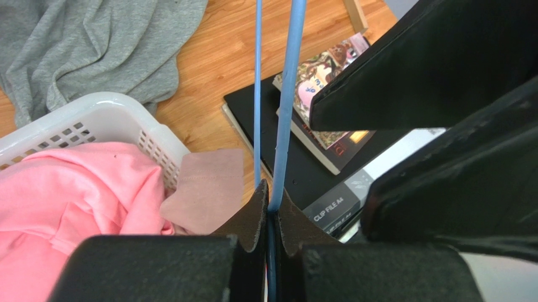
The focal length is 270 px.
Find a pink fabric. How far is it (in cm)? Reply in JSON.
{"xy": [202, 204], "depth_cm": 23.7}
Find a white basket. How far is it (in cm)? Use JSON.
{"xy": [103, 118], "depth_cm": 25.6}
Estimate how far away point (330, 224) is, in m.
0.368
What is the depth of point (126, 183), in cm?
25.4
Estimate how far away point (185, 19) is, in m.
0.358
